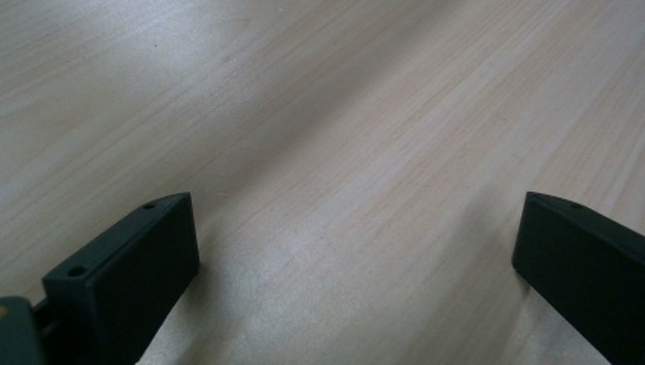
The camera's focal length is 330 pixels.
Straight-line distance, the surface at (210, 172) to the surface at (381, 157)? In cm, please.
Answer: Approx. 7.6 cm.
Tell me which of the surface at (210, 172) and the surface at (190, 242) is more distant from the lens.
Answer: The surface at (210, 172).
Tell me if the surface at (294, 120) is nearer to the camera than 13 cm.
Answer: No.
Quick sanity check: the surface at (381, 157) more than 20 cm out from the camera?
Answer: No.
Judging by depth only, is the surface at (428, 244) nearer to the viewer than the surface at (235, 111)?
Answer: Yes.
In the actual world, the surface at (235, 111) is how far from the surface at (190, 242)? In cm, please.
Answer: Approx. 8.9 cm.
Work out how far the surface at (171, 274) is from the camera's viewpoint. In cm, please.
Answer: Approx. 8.1 cm.
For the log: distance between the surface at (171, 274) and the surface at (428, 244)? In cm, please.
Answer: Approx. 9.0 cm.
